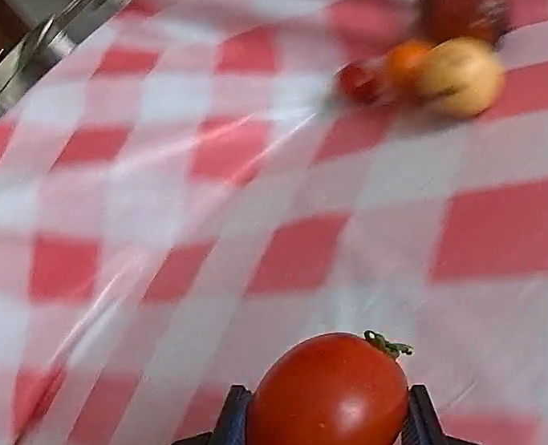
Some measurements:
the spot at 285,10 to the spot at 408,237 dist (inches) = 9.8
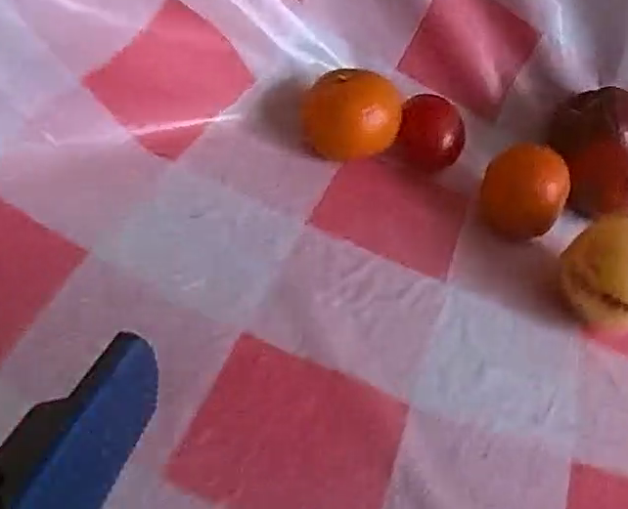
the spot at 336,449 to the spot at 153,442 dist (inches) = 2.0
